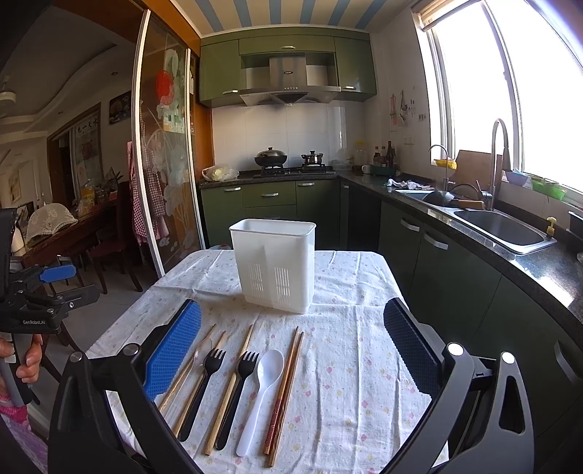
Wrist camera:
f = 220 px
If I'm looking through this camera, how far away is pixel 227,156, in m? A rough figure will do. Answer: The camera is 2.3m from pixel 227,156.
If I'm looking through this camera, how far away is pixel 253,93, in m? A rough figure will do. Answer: The camera is 1.7m from pixel 253,93.
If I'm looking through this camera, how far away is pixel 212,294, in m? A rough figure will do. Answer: The camera is 0.5m from pixel 212,294.
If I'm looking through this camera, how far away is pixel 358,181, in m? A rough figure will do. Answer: The camera is 1.5m from pixel 358,181.
